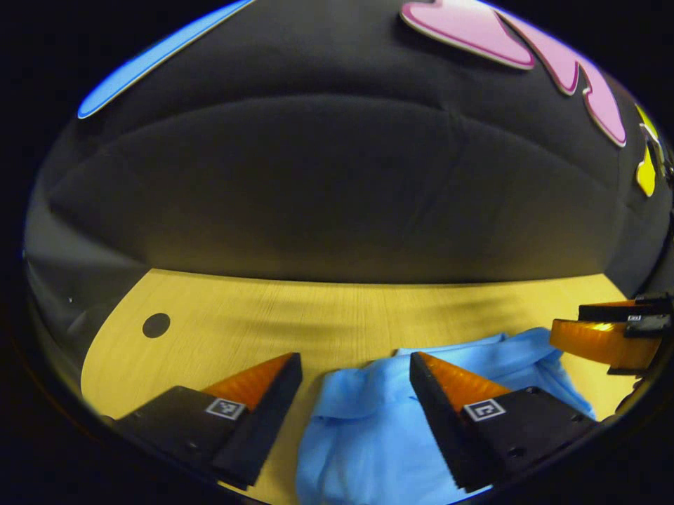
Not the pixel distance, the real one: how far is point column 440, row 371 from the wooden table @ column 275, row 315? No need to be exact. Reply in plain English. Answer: About 22 centimeters, straight-line.
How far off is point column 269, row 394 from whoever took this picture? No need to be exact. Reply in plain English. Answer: It's roughly 9 centimeters from the lens.
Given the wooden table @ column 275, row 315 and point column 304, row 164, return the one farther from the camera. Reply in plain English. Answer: Farther: the wooden table @ column 275, row 315
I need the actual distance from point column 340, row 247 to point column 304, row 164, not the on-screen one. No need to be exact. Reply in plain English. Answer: I'd say 12 centimeters.
